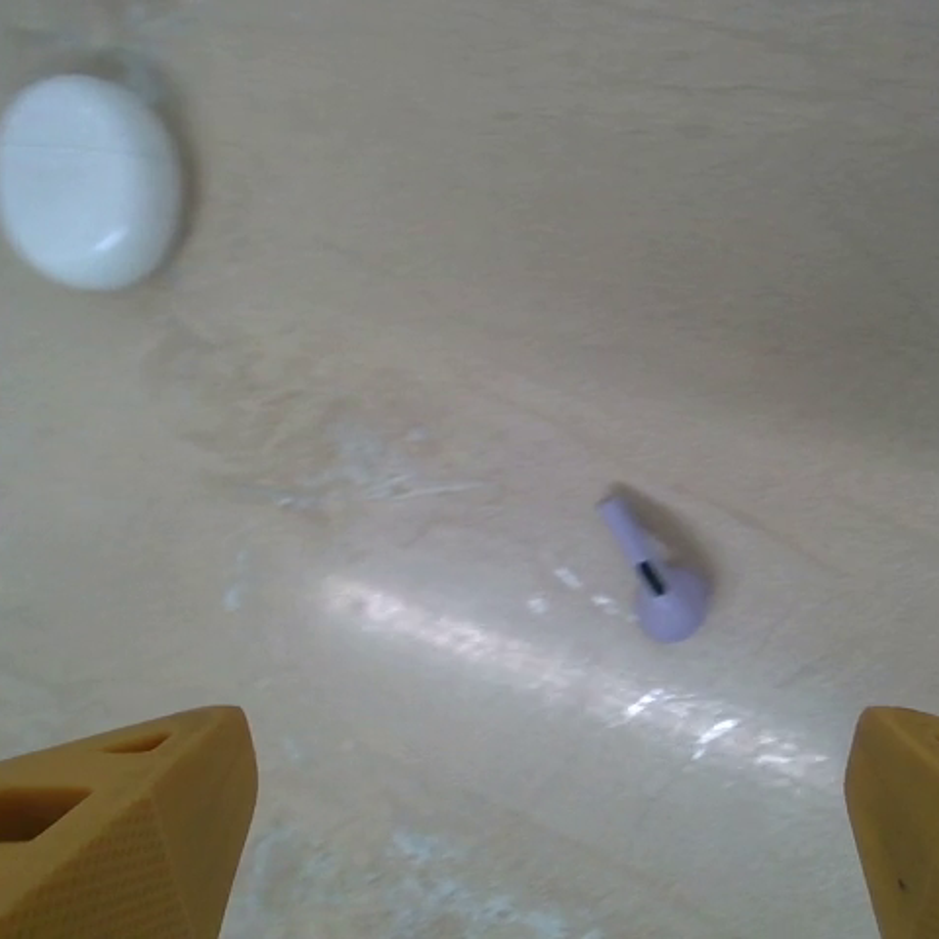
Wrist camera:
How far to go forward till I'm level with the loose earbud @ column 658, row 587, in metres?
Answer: The loose earbud @ column 658, row 587: 0.058 m.
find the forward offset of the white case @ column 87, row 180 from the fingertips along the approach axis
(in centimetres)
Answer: The white case @ column 87, row 180 is 12.0 cm ahead.
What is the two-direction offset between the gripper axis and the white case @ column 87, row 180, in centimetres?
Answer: The sideways and vertical offset from the gripper's axis to the white case @ column 87, row 180 is 10.9 cm left and 5.1 cm up.
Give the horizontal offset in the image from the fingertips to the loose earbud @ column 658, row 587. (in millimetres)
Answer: 21 mm right to line up with the loose earbud @ column 658, row 587.
